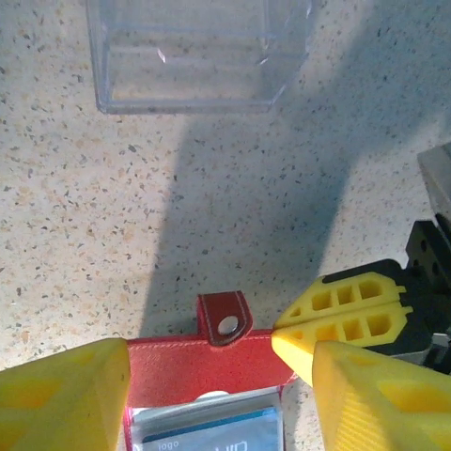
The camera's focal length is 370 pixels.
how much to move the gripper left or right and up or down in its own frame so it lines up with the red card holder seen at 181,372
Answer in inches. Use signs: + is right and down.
(-0.7, 3.0)

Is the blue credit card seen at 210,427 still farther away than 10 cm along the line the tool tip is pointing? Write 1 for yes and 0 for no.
0

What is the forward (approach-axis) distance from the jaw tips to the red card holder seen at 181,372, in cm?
6.1

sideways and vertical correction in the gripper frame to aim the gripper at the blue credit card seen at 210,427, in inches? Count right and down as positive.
(-0.2, 5.1)

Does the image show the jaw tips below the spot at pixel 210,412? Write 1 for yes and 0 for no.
0

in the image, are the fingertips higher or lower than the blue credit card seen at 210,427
higher

